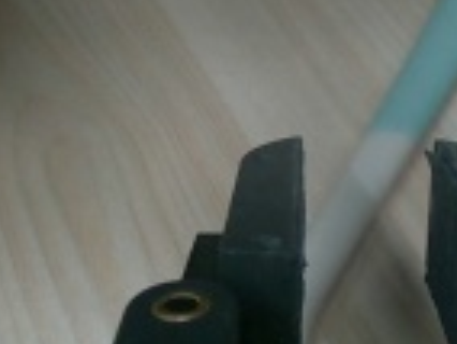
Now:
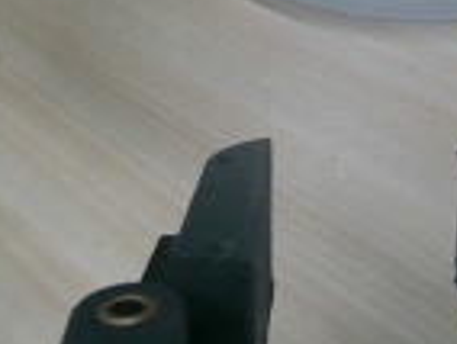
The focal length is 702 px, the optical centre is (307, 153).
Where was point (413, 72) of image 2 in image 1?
out of view
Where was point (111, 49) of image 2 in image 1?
out of view
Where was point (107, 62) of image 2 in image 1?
out of view
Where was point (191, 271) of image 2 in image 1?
on the gripper
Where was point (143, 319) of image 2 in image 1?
on the gripper
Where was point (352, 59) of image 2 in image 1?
out of view
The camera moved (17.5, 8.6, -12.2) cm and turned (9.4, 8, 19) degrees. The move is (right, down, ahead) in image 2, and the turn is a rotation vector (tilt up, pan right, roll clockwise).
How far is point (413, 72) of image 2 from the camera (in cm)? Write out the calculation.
Same point in image 1: out of view, so can't triangulate
Depth: about 17.4 cm
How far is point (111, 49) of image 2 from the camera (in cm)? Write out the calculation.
Same point in image 1: out of view, so can't triangulate
Depth: about 20.1 cm
